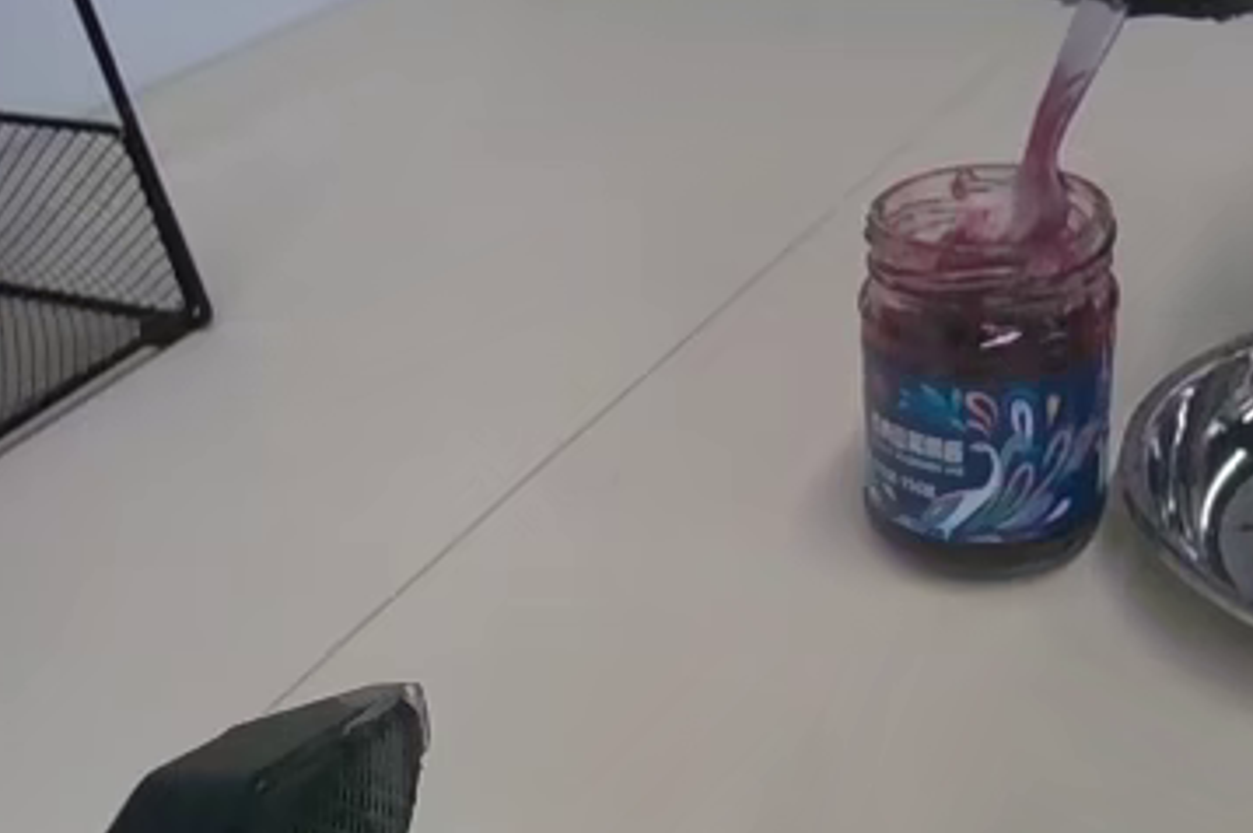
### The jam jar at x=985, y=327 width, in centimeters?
5.2 centimeters

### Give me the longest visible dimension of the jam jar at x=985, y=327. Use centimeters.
8.8 centimeters

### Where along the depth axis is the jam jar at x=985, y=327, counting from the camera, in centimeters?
27.9 centimeters

